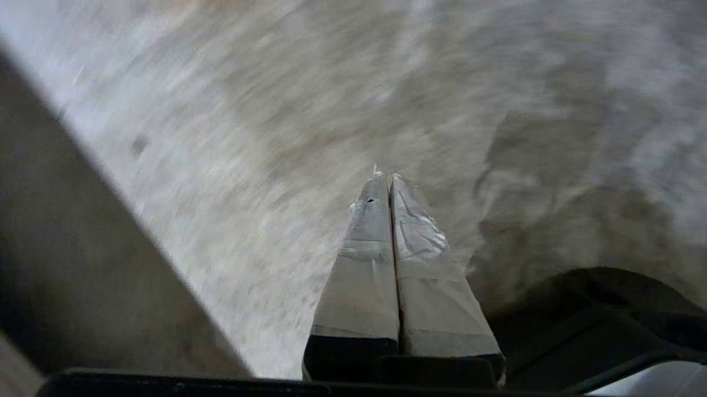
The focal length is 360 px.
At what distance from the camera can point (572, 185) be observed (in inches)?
18.53

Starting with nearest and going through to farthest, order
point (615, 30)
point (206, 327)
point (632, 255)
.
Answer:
1. point (615, 30)
2. point (632, 255)
3. point (206, 327)

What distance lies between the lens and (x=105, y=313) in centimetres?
55.9

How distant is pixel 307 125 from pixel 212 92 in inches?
5.13

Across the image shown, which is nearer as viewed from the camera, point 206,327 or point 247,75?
point 247,75

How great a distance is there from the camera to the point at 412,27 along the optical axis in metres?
0.431

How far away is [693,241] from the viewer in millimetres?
482

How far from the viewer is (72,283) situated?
549 millimetres

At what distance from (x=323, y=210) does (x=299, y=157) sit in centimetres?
8.0

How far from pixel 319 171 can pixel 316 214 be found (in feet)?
0.203

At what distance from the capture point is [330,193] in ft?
1.608

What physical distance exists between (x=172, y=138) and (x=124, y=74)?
99mm

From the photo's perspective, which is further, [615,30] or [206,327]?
[206,327]

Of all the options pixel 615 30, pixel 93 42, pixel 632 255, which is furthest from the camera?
pixel 632 255

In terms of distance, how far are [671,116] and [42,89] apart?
815 millimetres

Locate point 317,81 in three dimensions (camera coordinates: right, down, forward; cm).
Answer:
(-4.5, -15.4, 45.3)

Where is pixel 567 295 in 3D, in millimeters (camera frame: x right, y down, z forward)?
(309, 134, 510)

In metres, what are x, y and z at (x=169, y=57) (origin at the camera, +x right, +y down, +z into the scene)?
(-0.235, -0.188, 0.456)

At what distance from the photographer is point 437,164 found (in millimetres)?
473

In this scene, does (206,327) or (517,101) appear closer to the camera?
(517,101)

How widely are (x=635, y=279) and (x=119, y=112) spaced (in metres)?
0.700

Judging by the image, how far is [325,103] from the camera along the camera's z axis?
459 millimetres

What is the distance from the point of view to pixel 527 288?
512 millimetres
